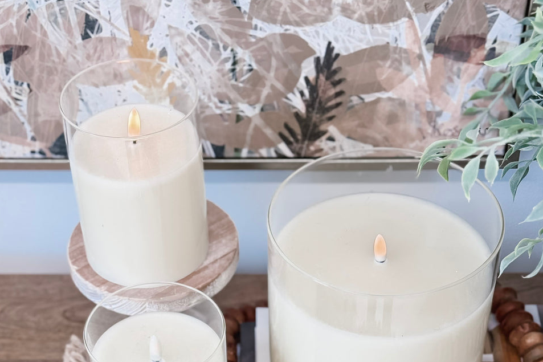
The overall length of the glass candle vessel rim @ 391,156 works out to 16.2 cm.
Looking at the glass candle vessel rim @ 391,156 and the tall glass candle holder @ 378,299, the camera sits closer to the tall glass candle holder.
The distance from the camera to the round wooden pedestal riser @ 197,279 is 83.1 cm.
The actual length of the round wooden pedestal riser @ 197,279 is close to 11.5 cm.
